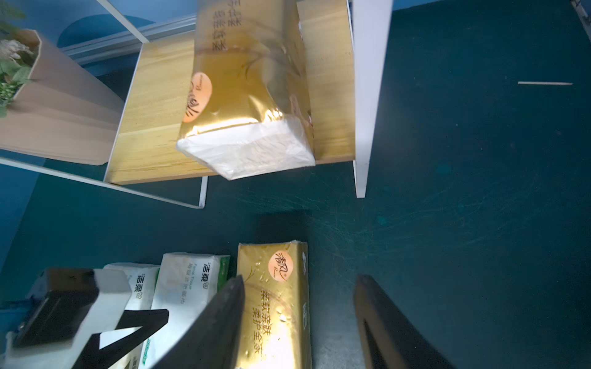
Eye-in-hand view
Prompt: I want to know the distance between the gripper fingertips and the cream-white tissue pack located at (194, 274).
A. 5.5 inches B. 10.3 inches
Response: B

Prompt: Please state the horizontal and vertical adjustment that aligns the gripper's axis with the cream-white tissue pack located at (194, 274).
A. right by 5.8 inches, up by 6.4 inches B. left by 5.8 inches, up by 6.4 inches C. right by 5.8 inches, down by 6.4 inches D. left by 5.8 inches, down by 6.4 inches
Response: D

